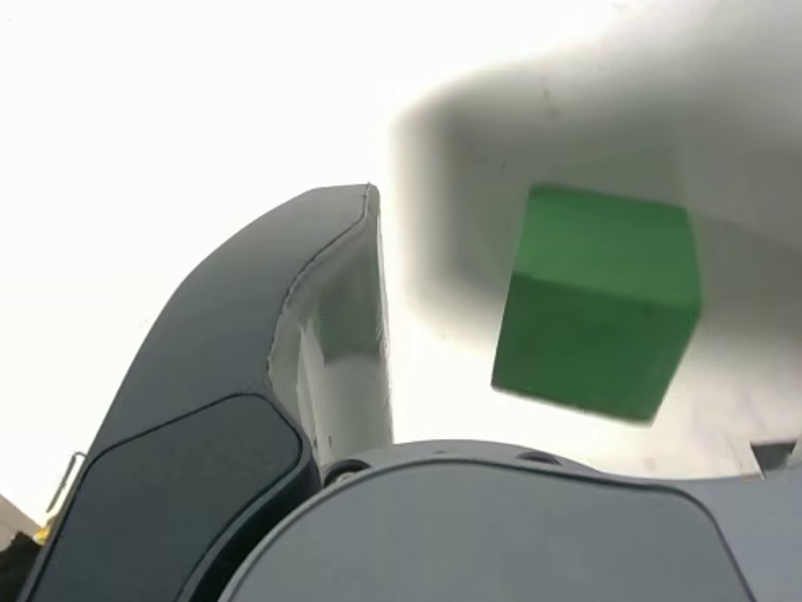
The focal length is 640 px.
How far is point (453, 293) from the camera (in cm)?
20.2
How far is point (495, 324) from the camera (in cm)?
20.5
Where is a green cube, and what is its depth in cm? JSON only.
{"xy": [605, 290], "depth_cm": 13.6}
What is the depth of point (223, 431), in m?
0.071
